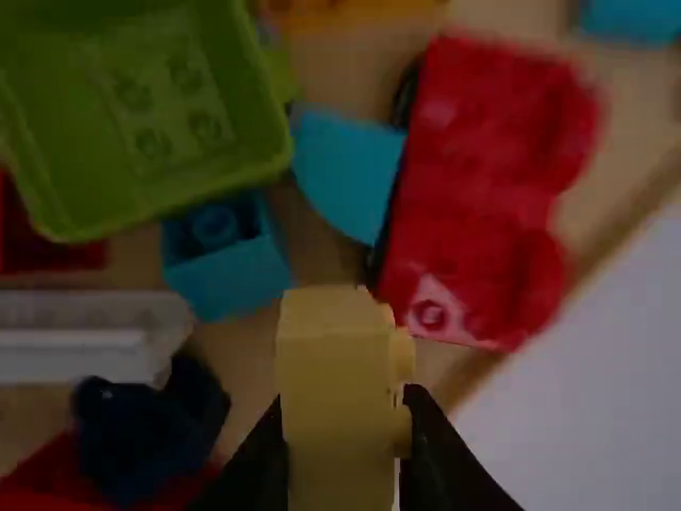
is the yellow block @ (338, 410) further away than 20 centimeters from cam
1) No
2) Yes
1) No
distance from camera to the red car @ (484, 186)?
1) 6.5 centimeters
2) 11.2 centimeters
2) 11.2 centimeters
Straight-line distance, the spot at pixel (34, 419) to the red car @ (484, 186)?
1) 16.3 centimeters
2) 23.2 centimeters
1) 16.3 centimeters
